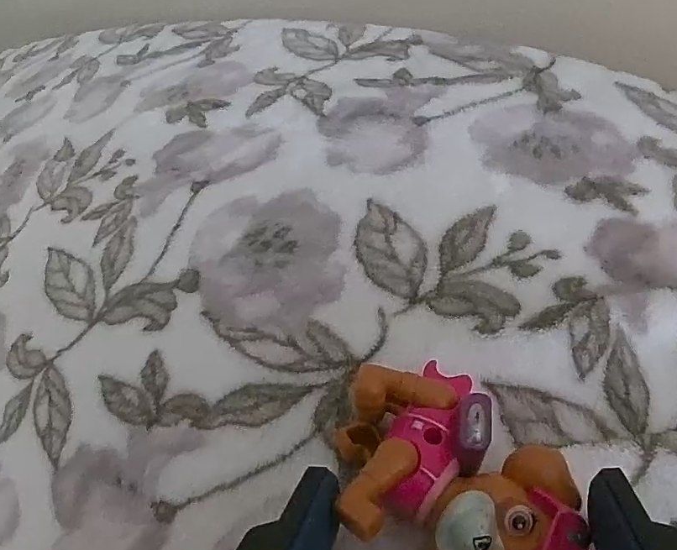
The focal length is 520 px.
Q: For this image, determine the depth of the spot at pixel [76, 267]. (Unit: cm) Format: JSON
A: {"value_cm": 22.1}
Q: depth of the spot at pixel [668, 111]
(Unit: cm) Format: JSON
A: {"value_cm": 23.2}
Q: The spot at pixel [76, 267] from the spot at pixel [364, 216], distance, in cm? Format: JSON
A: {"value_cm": 13.6}
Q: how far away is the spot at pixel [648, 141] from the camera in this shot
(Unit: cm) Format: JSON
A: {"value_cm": 21.7}
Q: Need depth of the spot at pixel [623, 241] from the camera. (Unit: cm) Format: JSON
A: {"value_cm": 18.2}
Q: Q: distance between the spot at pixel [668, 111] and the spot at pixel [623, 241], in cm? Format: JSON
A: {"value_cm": 11.4}
